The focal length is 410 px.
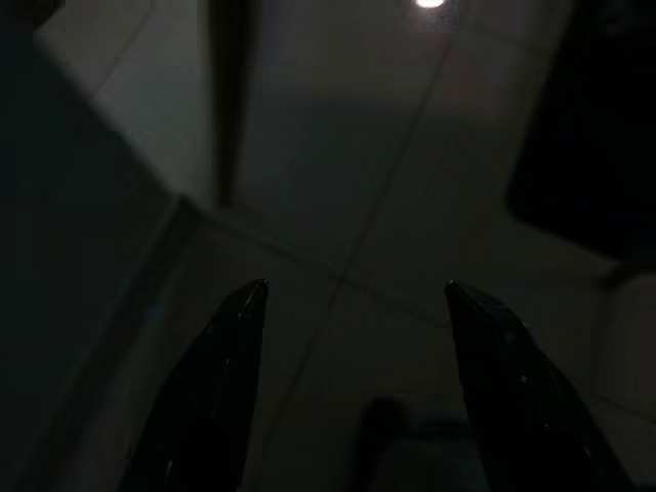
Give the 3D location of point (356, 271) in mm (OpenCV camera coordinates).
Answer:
(43, 41, 713)

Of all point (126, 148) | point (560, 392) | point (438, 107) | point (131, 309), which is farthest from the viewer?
point (438, 107)

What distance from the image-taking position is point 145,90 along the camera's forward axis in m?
0.814

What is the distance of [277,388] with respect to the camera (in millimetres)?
656

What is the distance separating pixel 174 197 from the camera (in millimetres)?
638

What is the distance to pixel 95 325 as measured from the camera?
0.567m

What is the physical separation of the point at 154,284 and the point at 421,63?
67.1cm

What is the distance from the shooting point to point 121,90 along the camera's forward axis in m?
0.813

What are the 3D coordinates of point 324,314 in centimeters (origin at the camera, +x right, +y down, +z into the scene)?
(-1.1, 11.2, 69.1)

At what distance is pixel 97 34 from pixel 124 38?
57 mm

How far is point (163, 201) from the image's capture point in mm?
615

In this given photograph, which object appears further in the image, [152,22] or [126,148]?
[152,22]

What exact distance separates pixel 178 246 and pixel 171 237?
37 millimetres

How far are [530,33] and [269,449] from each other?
0.959 m

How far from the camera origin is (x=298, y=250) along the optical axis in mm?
721

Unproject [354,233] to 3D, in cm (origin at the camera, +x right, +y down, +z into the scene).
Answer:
(4.1, -2.5, 73.2)

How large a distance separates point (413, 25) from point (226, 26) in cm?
62.5

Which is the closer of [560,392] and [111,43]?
[560,392]

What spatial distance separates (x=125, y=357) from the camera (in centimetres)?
66.7

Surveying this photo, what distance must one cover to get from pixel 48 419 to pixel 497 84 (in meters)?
0.962

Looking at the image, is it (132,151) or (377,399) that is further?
(377,399)

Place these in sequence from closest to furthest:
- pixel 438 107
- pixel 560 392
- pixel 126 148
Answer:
pixel 560 392 → pixel 126 148 → pixel 438 107

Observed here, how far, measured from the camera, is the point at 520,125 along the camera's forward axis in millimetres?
822
